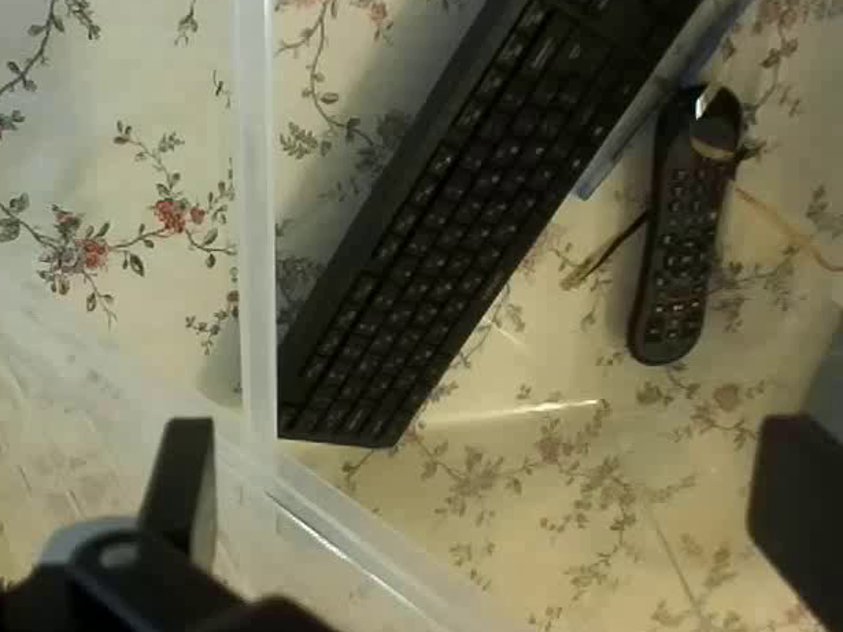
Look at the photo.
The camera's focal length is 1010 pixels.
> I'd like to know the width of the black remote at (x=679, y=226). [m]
0.050 m
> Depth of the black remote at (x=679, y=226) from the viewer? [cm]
62.5 cm
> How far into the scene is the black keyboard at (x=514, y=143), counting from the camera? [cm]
57.6 cm
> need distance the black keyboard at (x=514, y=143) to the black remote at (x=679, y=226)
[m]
0.130 m
